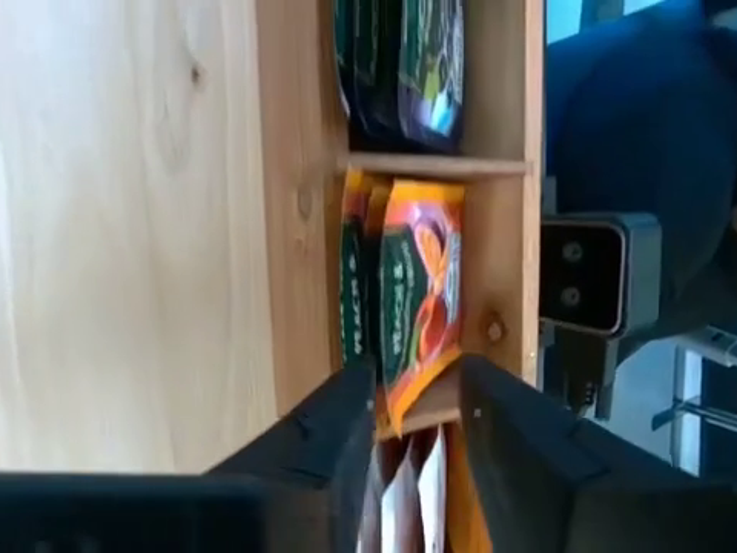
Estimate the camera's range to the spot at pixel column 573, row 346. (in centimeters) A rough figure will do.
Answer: around 22 cm
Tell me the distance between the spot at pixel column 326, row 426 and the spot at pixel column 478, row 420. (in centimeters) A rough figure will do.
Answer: around 3 cm
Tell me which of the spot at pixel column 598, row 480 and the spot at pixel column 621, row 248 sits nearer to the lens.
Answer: the spot at pixel column 598, row 480
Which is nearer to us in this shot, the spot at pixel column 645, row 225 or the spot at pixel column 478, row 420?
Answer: the spot at pixel column 478, row 420
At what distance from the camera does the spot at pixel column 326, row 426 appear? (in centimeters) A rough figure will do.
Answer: around 7 cm
